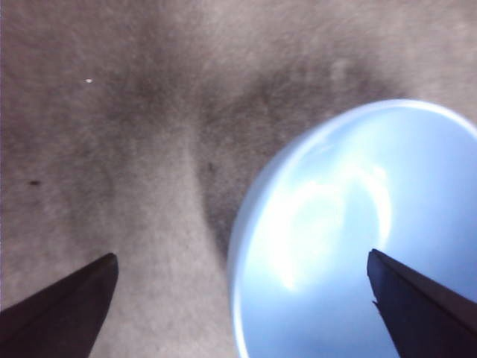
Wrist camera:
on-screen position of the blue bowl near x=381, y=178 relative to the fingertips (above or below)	above
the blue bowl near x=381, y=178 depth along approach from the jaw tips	7 cm
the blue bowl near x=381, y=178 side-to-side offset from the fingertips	7 cm to the right
